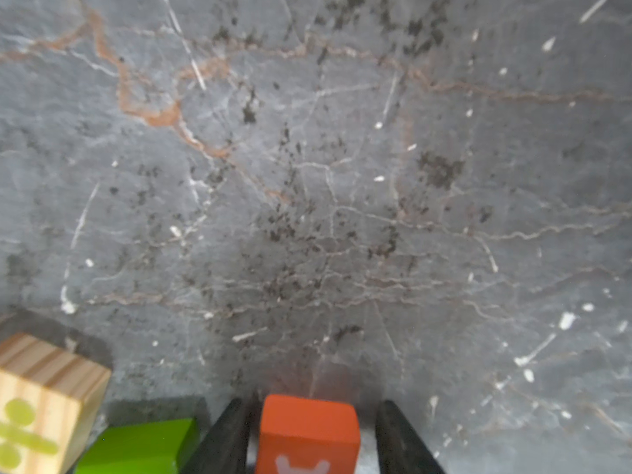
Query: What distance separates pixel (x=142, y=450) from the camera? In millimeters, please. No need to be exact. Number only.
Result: 86
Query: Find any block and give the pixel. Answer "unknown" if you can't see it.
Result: (x=306, y=446)
